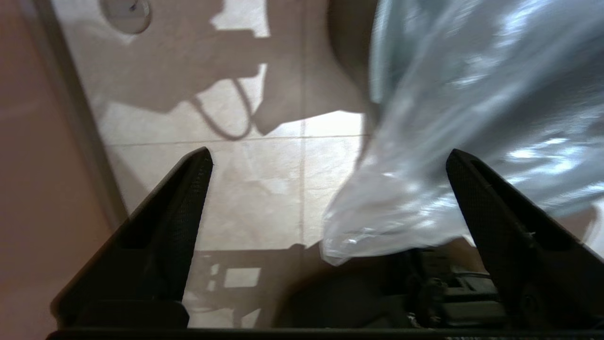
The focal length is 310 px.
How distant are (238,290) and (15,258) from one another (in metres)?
0.392

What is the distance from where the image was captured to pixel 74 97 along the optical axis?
399 mm

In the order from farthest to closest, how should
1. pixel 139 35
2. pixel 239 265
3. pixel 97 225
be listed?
1. pixel 239 265
2. pixel 97 225
3. pixel 139 35

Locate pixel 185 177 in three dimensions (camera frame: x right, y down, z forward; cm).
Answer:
(-4.1, 0.1, 10.9)

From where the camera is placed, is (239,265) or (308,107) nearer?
(308,107)

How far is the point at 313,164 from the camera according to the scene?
20.39 inches

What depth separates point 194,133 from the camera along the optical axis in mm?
462

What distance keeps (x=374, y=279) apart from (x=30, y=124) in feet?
1.785

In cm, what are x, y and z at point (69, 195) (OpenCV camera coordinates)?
(-31.1, 2.9, 40.7)

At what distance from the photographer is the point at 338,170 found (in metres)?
0.530

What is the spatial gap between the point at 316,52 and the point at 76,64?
1.035ft

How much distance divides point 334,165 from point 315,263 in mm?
226

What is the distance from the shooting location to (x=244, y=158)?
0.494 m

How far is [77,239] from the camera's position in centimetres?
41.8

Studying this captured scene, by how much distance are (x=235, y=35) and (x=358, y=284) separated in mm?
450

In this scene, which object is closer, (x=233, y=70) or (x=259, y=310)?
(x=233, y=70)

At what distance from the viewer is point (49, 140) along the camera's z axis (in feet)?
1.226

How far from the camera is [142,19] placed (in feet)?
1.242

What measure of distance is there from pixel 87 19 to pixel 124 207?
0.280 m

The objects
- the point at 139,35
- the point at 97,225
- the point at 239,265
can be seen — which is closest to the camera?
the point at 139,35

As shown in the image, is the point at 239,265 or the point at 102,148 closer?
the point at 102,148

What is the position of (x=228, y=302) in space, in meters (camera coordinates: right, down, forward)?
(-0.159, 0.276, 0.656)

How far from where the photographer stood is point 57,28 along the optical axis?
1.201 ft
